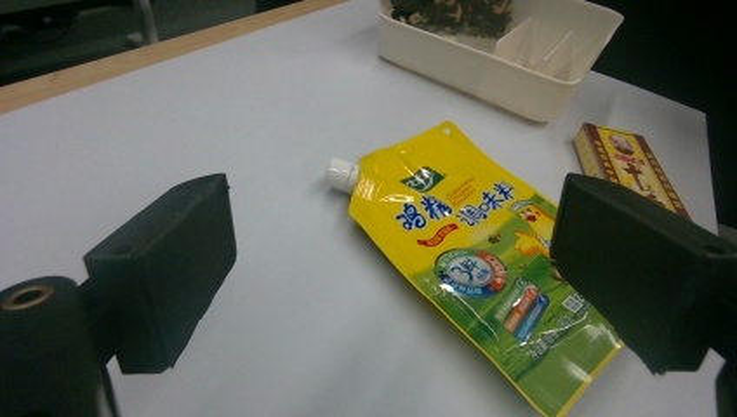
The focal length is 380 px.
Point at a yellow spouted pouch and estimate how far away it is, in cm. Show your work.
Position in the image: (456, 221)
Opposite edges: (387, 147), (602, 365)
Span in the image = sqrt((602 - 387)**2 + (365 - 147)**2) = 306 px
True span ~ 20.2 cm
Depth = focal length * true span / span in the image = 380 * 20.2 / 306 = 25.1 cm
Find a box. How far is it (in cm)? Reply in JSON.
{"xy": [520, 70], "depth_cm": 36.2}
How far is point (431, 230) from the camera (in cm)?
25.1
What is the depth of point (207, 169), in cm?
27.3
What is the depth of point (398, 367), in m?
0.193
